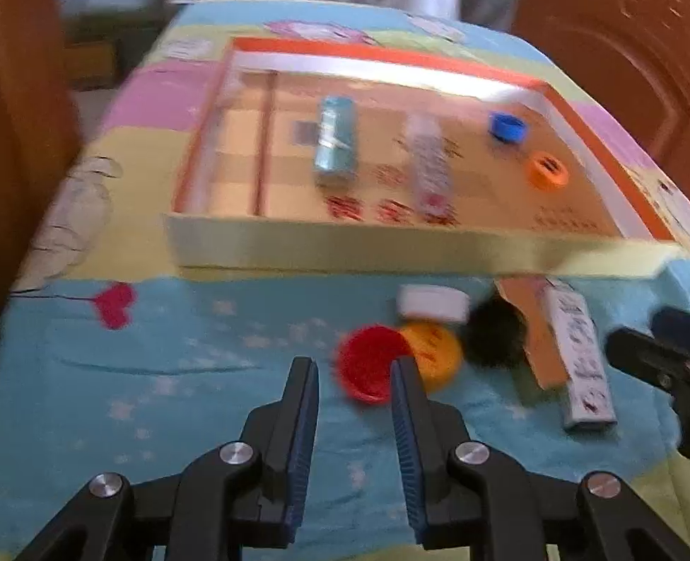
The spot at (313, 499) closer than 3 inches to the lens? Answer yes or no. no
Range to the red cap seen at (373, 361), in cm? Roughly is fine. 17 centimetres
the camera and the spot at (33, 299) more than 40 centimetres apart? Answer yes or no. no
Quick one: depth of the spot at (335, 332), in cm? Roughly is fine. 19 centimetres
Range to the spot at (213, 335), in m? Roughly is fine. 0.18 metres
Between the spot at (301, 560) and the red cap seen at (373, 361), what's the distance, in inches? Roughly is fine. 3 inches
